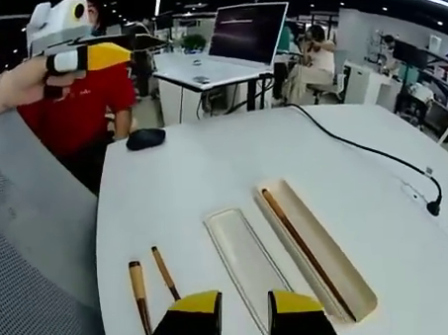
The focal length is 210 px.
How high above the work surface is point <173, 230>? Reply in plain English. Its height is 0.000 m.
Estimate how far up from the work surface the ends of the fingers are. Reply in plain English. The tips are 0.102 m up.
